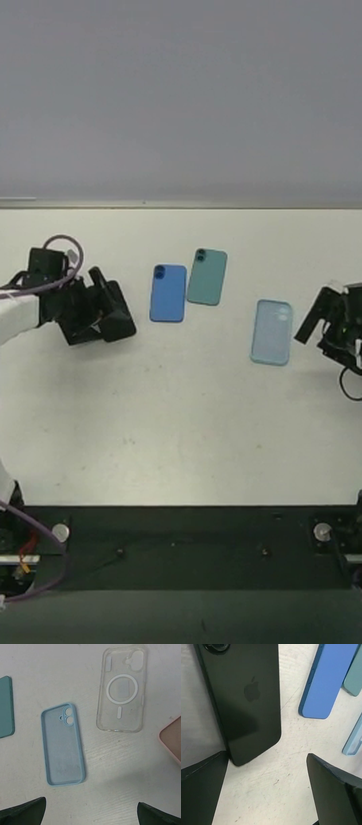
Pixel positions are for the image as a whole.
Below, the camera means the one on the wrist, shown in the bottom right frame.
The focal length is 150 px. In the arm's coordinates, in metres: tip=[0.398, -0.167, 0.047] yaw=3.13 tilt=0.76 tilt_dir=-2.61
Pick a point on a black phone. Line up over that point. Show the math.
Black phone: pixel (245, 697)
Spot straight below the gripper: (254, 745)
Gap right in the picture: about -0.007 m
Gap up in the picture: about 0.053 m
Picture right, in the arm's axes = (cos(yaw), sin(yaw)) = (cos(3.13), sin(3.13)) = (-1.000, 0.012)
Picture up, in the arm's axes = (-sin(yaw), cos(yaw)) = (-0.012, -1.000)
Move = gap right * picture right + gap up * picture up = -0.007 * (-1.000, 0.012) + 0.053 * (-0.012, -1.000) = (0.006, -0.053) m
New position = tip + move = (0.398, -0.167) + (0.006, -0.053) = (0.404, -0.220) m
Length of the move = sqrt(0.006^2 + (-0.053)^2) = 0.053 m
Lined up to begin with (within 0.02 m)? 0.053 >= 0.02, so no
